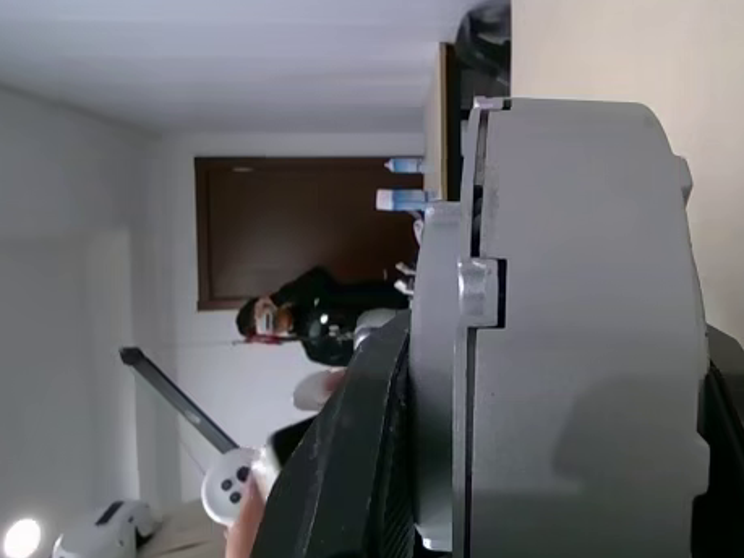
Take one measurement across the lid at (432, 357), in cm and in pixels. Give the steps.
True span: about 4.3 cm
Edges: (427, 545), (437, 203)
Span in the image = sqrt((437 - 427)^2 + (545 - 203)^2) = 342 px
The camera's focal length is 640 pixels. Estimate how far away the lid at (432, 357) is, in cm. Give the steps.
Distance from the camera = focal length * true span / span in the image = 640 * 4.3 / 342 = 8.0 cm
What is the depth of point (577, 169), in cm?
7.8
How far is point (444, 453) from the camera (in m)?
0.07
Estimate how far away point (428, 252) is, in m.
0.08
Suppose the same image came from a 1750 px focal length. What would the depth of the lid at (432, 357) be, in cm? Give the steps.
Distance from the camera = focal length * true span / span in the image = 1750 * 4.3 / 342 = 22.0 cm
